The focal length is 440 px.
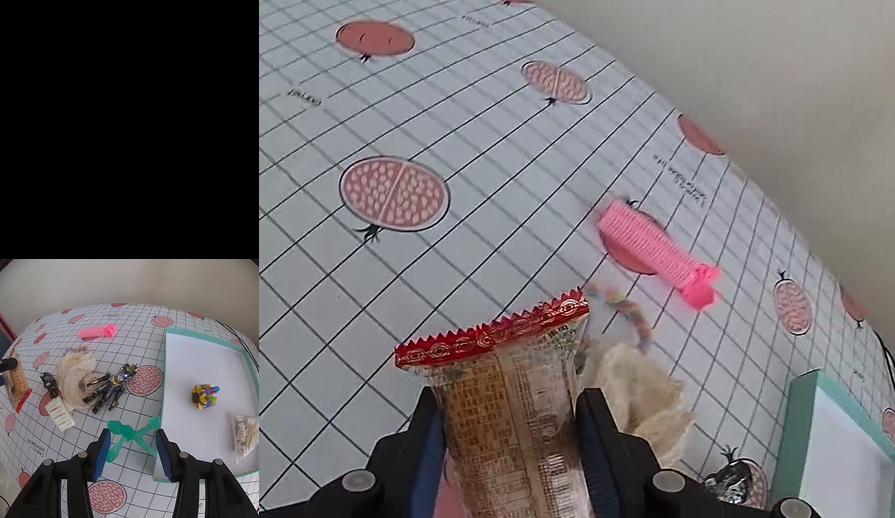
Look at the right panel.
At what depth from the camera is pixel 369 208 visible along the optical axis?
246 mm

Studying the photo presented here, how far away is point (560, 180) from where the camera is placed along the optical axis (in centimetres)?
33.2

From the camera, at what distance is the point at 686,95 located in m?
0.512

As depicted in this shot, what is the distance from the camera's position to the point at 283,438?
0.534ft

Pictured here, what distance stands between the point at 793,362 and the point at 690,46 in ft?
1.209

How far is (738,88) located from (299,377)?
0.522 meters

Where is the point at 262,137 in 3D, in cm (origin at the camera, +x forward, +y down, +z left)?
(23.0, -8.8, 20.8)

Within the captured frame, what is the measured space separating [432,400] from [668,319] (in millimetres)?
240

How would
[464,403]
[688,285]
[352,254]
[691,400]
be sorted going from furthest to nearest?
1. [688,285]
2. [691,400]
3. [352,254]
4. [464,403]

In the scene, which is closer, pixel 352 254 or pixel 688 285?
pixel 352 254

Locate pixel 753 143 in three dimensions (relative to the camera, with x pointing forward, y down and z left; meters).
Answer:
(0.507, -0.146, -0.226)

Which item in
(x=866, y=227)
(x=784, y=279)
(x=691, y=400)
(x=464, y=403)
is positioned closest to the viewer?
(x=464, y=403)

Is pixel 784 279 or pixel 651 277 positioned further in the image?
pixel 784 279

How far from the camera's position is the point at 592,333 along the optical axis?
0.279 m

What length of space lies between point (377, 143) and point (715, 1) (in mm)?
404

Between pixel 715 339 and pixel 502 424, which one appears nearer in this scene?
pixel 502 424

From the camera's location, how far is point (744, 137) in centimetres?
50.8

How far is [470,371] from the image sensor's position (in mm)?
103

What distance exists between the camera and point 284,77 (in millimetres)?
262

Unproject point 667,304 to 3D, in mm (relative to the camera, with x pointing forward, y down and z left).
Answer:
(323, 33, -68)

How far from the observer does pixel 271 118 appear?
0.240 m

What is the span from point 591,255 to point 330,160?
19.2 centimetres

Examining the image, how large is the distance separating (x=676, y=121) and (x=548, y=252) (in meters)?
0.264
